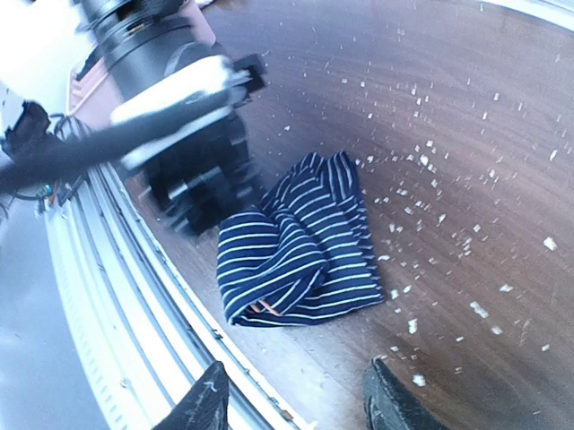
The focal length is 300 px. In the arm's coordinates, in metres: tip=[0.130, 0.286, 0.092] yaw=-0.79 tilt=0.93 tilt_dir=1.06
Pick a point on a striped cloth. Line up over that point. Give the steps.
Striped cloth: at (298, 257)
Going straight down, the gripper lands at: (346, 366)
Gap right in the picture: about -0.017 m
Gap up in the picture: about 0.061 m
Picture right, in the arm's axes = (cos(yaw), sin(yaw)) = (cos(-0.79), sin(-0.79)) = (0.704, -0.710)
Picture up, in the arm's axes = (-sin(yaw), cos(yaw)) = (0.710, 0.704)
Move = gap right * picture right + gap up * picture up = -0.017 * (0.704, -0.710) + 0.061 * (0.710, 0.704) = (0.031, 0.055) m
Target = tip + move = (0.130, 0.286) + (0.031, 0.055) = (0.161, 0.341) m
Distance to move = sqrt(0.031^2 + 0.055^2) = 0.063 m
Lined up to begin with (within 0.02 m)? 0.063 >= 0.02, so no
